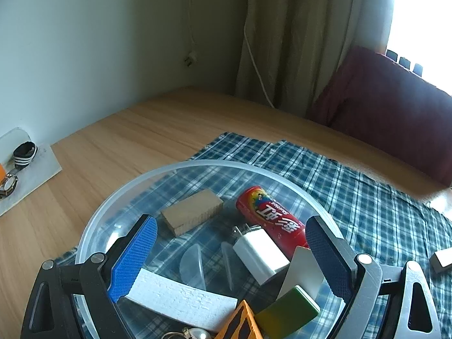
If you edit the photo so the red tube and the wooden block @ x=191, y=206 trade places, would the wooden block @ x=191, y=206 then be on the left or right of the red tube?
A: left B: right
B
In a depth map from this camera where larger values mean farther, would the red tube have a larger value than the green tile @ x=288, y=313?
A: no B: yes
B
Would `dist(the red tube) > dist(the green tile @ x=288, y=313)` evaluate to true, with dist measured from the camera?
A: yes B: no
A
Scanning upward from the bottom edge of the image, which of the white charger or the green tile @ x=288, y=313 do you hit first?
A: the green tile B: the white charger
A
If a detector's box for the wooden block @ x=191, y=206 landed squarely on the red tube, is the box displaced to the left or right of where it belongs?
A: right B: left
A
